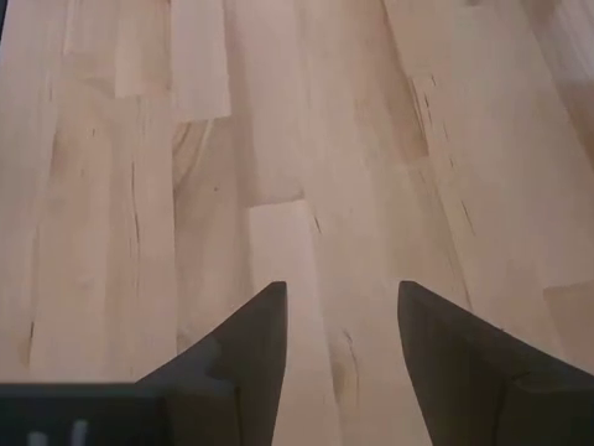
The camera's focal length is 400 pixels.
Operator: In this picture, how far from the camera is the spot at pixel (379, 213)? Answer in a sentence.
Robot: The spot at pixel (379, 213) lies at roughly 27.3 cm from the camera.
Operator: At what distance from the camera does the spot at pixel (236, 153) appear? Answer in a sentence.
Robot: From where the picture was taken, the spot at pixel (236, 153) is about 29.8 cm away.
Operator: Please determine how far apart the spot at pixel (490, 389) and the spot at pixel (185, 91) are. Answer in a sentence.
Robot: A straight line from the spot at pixel (490, 389) to the spot at pixel (185, 91) would be 31.5 cm long.
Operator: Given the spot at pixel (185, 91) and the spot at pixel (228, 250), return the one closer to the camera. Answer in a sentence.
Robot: Weighing the spot at pixel (185, 91) against the spot at pixel (228, 250) for camera distance, the nearer is the spot at pixel (228, 250).
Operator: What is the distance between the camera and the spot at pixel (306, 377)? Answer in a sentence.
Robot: In camera coordinates, the spot at pixel (306, 377) has a depth of 23.8 cm.
